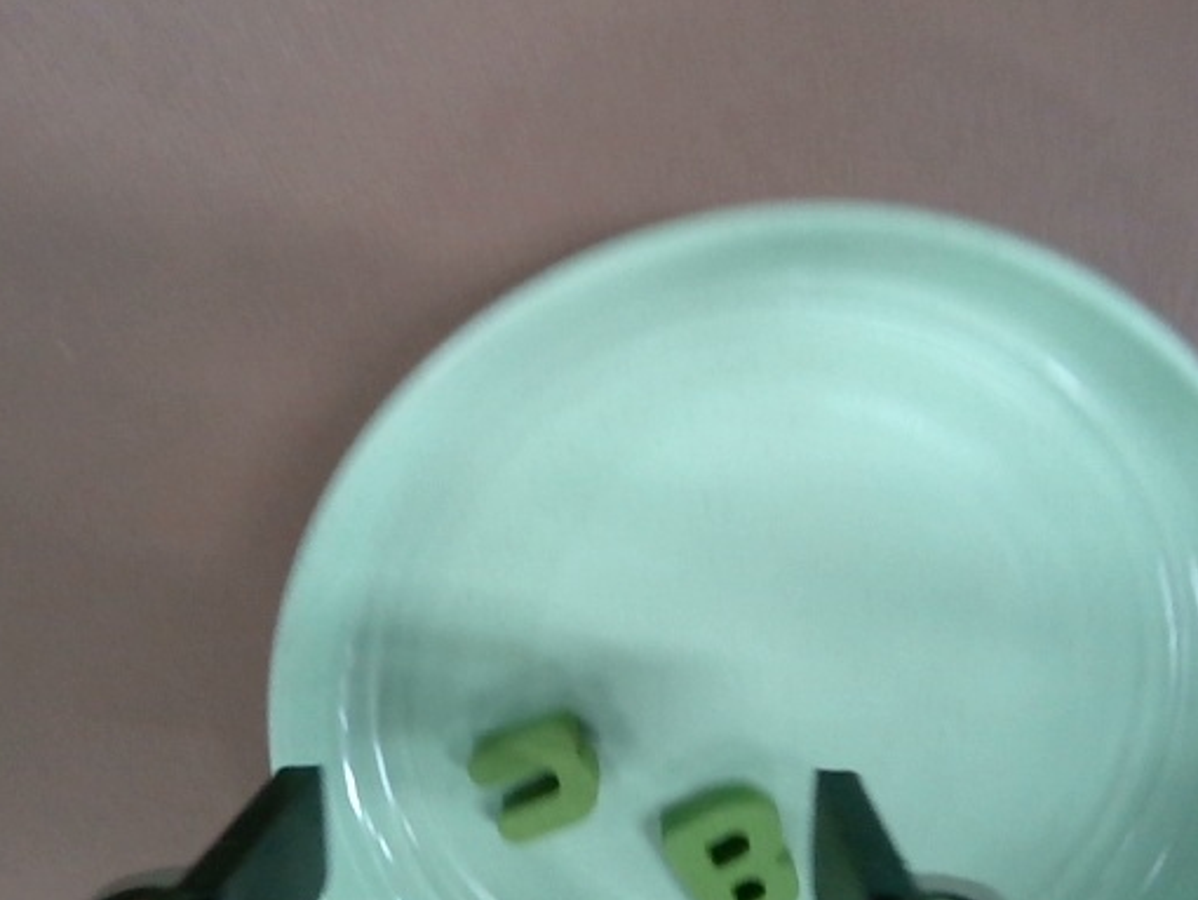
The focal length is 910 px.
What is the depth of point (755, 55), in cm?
16.9
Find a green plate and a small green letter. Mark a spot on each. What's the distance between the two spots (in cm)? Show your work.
Green plate: pixel (783, 492), depth ≈ 18.2 cm
Small green letter: pixel (724, 837), depth ≈ 19.3 cm
Difference across the image ≈ 7.4 cm
Depth difference = 19.3 - 18.2 = 1.1 cm
Distance = √(difference across the image² + depth difference²) = √(7.4² + 1.1²) = 7.5 cm
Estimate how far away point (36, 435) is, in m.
0.181
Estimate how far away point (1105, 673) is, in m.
0.190
